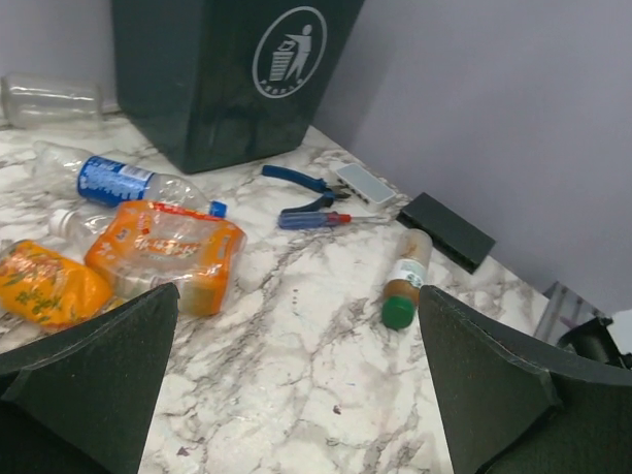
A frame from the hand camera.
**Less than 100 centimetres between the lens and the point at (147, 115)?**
yes

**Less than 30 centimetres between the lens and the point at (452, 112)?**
no

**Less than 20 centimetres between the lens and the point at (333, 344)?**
no

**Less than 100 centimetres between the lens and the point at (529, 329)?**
yes

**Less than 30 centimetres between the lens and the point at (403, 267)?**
no

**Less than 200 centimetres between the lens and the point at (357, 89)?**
yes

